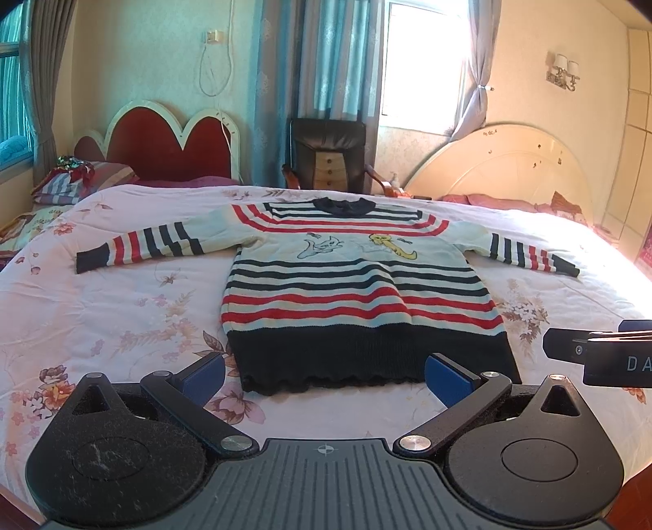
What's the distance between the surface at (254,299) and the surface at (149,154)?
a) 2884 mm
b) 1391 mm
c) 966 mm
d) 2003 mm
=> d) 2003 mm
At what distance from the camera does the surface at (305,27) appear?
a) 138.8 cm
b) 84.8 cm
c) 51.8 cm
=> a) 138.8 cm
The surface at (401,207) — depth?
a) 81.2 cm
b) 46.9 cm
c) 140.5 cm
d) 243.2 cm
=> a) 81.2 cm
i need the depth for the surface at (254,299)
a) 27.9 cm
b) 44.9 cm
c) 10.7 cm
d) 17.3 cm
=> b) 44.9 cm
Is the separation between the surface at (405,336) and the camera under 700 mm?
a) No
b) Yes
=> b) Yes
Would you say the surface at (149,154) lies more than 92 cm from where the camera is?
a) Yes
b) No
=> a) Yes
